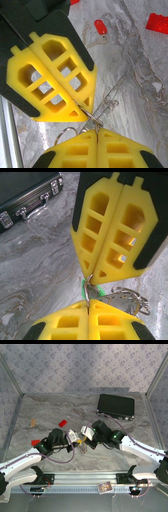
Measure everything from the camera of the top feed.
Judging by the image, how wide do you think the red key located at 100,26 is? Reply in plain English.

The width of the red key located at 100,26 is 0.022m.

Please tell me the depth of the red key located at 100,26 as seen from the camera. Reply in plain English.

Looking through the camera, the red key located at 100,26 is about 0.334m away.

